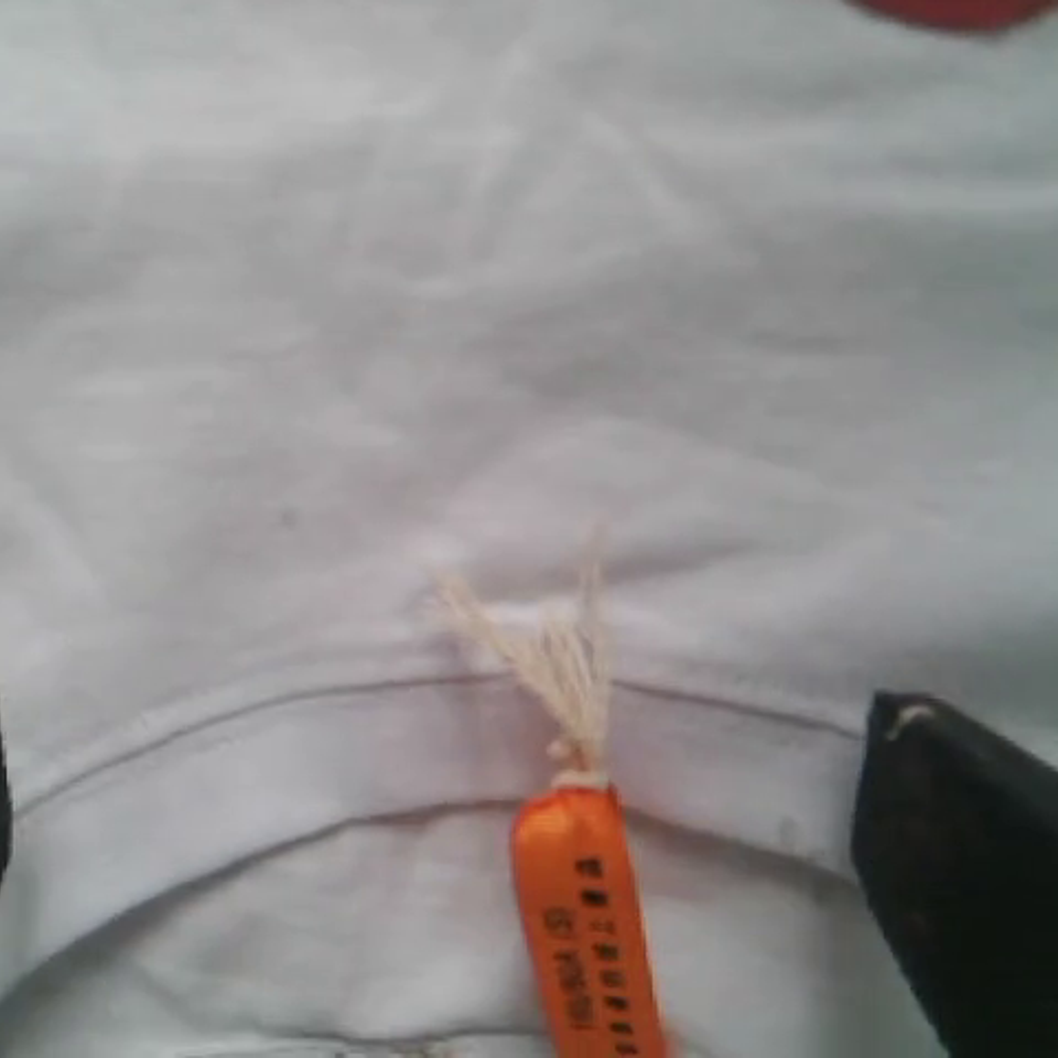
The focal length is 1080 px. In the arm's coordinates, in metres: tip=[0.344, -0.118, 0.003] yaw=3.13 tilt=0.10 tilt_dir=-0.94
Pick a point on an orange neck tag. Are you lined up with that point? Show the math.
Orange neck tag: pixel (583, 926)
Going straight down, the gripper lands at: (450, 684)
Error right in the image ≈ 0.016 m
Error up in the image ≈ -0.018 m
Image right, in the arm's axes = (cos(yaw), sin(yaw)) = (cos(3.13), sin(3.13)) = (-1.000, 0.012)
Image up, in the arm's axes = (-sin(yaw), cos(yaw)) = (-0.012, -1.000)
Move = error right × image right + error up × image up = 0.016 × (-1.000, 0.012) + (-0.018) × (-0.012, -1.000) = (-0.016, 0.018) m
New position = tip + move = (0.344, -0.118) + (-0.016, 0.018) = (0.328, -0.100) m
Distance to move = √((-0.016)² + 0.018²) = 0.024 m
Lined up (within 0.02 m)? 0.024 ≥ 0.02, so no
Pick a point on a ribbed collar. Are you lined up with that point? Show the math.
Ribbed collar: pixel (276, 763)
Going straight down, the gripper lands at: (450, 684)
Error right in the image ≈ -0.023 m
Error up in the image ≈ -0.012 m
Image right, in the arm's axes = (cos(yaw), sin(yaw)) = (cos(3.13), sin(3.13)) = (-1.000, 0.012)
Image up, in the arm's axes = (-sin(yaw), cos(yaw)) = (-0.012, -1.000)
Move = error right × image right + error up × image up = -0.023 × (-1.000, 0.012) + (-0.012) × (-0.012, -1.000) = (0.023, 0.012) m
New position = tip + move = (0.344, -0.118) + (0.023, 0.012) = (0.367, -0.106) m
Distance to move = √(0.023² + 0.012²) = 0.026 m
Lined up (within 0.02 m)? 0.026 ≥ 0.02, so no
